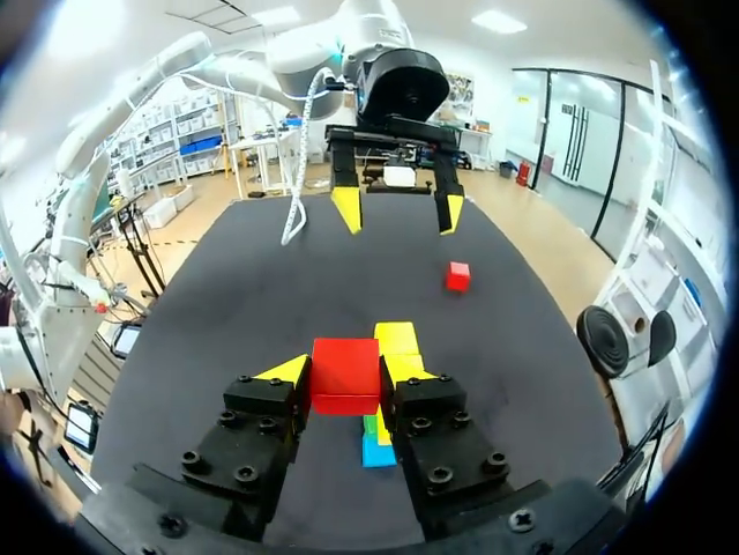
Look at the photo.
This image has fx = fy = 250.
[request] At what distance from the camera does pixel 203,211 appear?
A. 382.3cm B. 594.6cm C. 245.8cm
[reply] C
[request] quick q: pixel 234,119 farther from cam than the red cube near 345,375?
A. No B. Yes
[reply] B
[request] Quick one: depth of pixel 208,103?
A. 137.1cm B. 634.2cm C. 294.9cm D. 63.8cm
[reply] C
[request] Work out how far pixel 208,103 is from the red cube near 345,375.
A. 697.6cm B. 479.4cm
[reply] B
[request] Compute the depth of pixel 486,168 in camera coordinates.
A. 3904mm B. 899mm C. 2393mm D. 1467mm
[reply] A
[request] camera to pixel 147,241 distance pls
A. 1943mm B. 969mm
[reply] A
